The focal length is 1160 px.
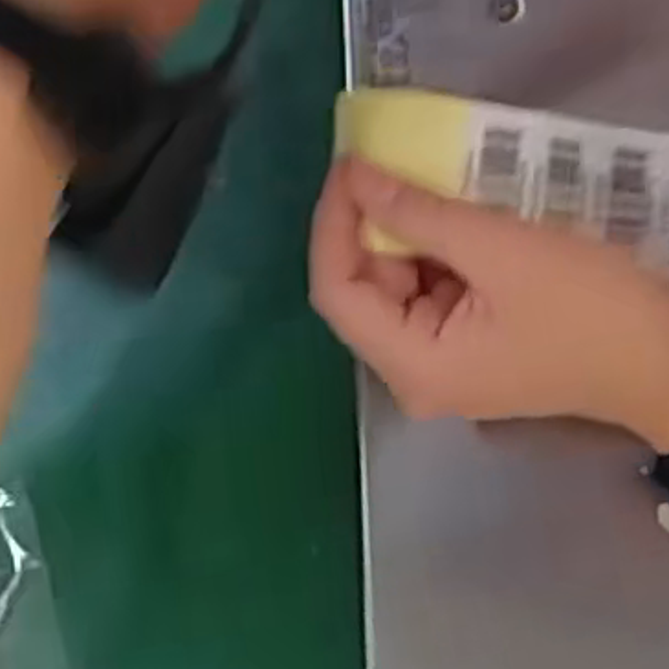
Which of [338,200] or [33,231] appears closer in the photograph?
[33,231]

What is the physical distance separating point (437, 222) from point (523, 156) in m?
0.046

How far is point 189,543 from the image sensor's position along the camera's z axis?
432 millimetres

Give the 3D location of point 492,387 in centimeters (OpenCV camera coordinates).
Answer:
(4.8, 1.6, 35.3)

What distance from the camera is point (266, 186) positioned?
1.468 ft

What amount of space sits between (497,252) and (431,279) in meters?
0.032

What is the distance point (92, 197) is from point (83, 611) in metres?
0.174

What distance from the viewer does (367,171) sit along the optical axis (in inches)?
14.35

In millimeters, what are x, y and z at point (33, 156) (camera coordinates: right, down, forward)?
(-76, -45, 292)

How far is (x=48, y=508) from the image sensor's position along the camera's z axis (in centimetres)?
42.5

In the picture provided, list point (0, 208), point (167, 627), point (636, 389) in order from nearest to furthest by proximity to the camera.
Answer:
point (0, 208)
point (636, 389)
point (167, 627)

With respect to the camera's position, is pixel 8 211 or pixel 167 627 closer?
pixel 8 211

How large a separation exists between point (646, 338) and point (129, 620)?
214 mm

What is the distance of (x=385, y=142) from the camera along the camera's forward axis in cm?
36.9

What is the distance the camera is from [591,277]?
1.165 feet

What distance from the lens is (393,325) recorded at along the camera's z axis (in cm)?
35.3

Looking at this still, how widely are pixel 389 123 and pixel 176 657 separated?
0.211 m

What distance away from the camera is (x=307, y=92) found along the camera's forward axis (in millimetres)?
453

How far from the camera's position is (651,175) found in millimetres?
395

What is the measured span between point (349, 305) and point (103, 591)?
0.506 feet

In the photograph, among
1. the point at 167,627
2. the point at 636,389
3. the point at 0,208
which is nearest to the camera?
the point at 0,208

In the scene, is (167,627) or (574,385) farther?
(167,627)

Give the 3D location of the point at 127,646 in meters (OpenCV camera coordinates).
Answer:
(-0.076, 0.114, 0.429)
